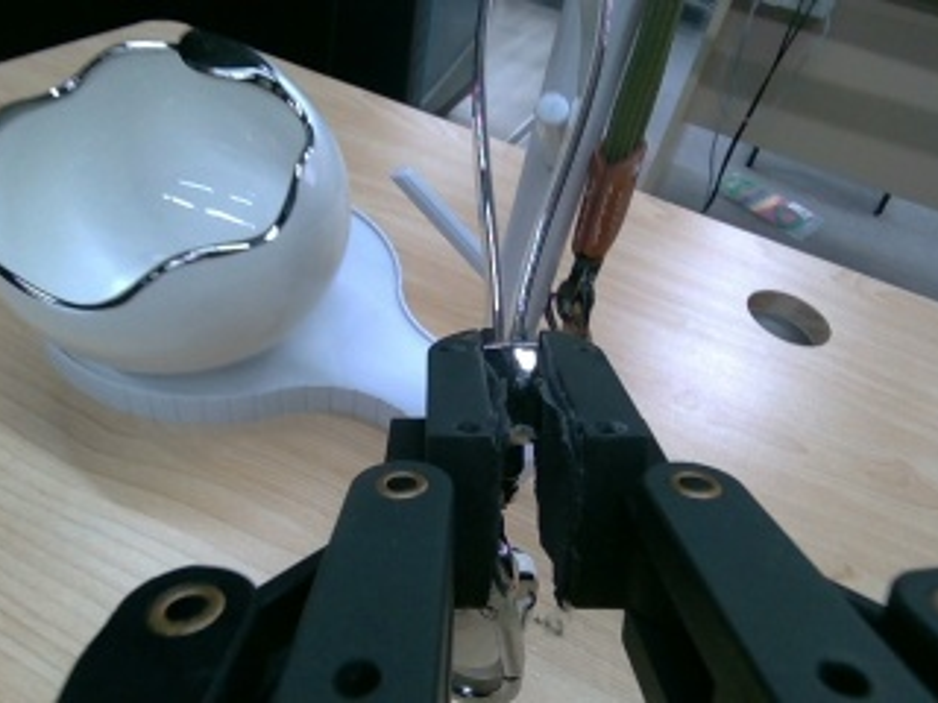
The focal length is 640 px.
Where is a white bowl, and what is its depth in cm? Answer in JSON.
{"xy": [156, 180], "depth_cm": 27.9}
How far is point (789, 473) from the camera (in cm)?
28.8
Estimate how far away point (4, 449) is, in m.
0.236
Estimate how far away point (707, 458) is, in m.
0.286
